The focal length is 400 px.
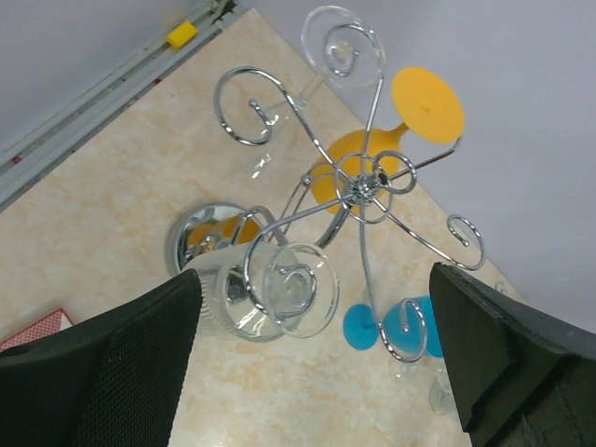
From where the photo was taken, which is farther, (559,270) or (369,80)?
(559,270)

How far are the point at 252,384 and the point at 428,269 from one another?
0.407 m

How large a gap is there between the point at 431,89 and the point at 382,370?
48.3cm

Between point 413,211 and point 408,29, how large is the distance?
33.7 centimetres

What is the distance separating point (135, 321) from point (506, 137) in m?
0.684

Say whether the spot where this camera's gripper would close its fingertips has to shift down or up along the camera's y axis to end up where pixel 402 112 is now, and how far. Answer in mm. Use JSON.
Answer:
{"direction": "up", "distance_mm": 110}

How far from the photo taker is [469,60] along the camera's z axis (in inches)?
22.75

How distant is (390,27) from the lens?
60.4 cm

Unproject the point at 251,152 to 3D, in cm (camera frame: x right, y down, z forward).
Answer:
(-7.1, -11.1, 63.6)

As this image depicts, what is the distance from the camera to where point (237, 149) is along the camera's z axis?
624mm

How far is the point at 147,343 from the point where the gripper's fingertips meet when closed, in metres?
0.067

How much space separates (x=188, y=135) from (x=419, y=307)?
40.4 cm

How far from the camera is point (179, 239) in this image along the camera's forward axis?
0.534 metres

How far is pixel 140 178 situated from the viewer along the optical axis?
542 mm

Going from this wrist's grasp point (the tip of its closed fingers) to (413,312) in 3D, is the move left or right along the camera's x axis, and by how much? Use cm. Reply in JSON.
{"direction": "right", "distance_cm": 14.5}

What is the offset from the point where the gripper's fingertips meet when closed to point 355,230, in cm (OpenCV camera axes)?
(9.2, -0.7, 55.3)

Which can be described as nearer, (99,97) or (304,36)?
(304,36)

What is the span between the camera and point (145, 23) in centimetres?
57.1

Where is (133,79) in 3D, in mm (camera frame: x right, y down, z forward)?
(-237, -209, 595)

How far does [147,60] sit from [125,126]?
131mm

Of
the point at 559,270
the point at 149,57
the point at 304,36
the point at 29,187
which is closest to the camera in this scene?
the point at 304,36

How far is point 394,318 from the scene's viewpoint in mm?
555

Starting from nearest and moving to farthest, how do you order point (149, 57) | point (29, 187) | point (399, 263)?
point (29, 187), point (149, 57), point (399, 263)

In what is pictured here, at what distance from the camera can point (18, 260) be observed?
457 mm

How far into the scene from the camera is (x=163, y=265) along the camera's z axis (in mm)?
531

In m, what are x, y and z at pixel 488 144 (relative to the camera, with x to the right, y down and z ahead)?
(0.326, -0.134, 0.667)
